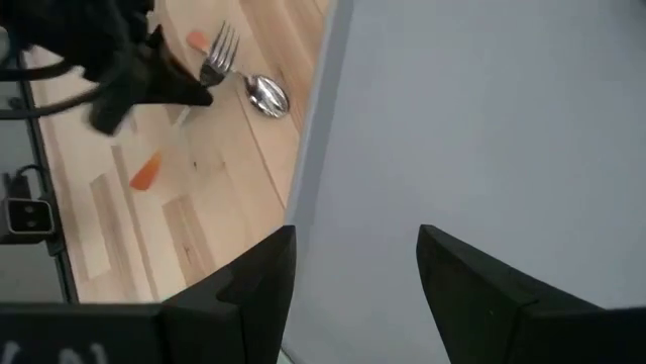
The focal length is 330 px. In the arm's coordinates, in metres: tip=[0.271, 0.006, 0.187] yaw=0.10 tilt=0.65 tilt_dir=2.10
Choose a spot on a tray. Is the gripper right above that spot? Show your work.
Tray: at (485, 120)
Spot straight below the gripper: (405, 253)
Error right in the picture ≈ 0.075 m
Error up in the picture ≈ 0.113 m
Picture right, in the arm's axes = (cos(yaw), sin(yaw)) = (cos(0.10), sin(0.10)) = (0.995, 0.100)
Picture up, in the arm's axes = (-sin(yaw), cos(yaw)) = (-0.100, 0.995)
Move = error right × picture right + error up × picture up = 0.075 × (0.995, 0.100) + 0.113 × (-0.100, 0.995) = (0.063, 0.120) m
New position = tip + move = (0.271, 0.006) + (0.063, 0.120) = (0.334, 0.126) m
Length of the move = √(0.063² + 0.120²) = 0.136 m
Lined up (within 0.02 m)? 0.136 ≥ 0.02, so no
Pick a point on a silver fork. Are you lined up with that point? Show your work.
Silver fork: at (219, 51)
Spot straight below the gripper: (405, 253)
Error right in the picture ≈ -0.193 m
Error up in the picture ≈ 0.225 m
Picture right, in the arm's axes = (cos(yaw), sin(yaw)) = (cos(0.10), sin(0.10)) = (0.995, 0.100)
Picture up, in the arm's axes = (-sin(yaw), cos(yaw)) = (-0.100, 0.995)
Move = error right × picture right + error up × picture up = -0.193 × (0.995, 0.100) + 0.225 × (-0.100, 0.995) = (-0.215, 0.205) m
New position = tip + move = (0.271, 0.006) + (-0.215, 0.205) = (0.056, 0.211) m
Length of the move = √((-0.215)² + 0.205²) = 0.297 m
Lined up (within 0.02 m)? 0.297 ≥ 0.02, so no
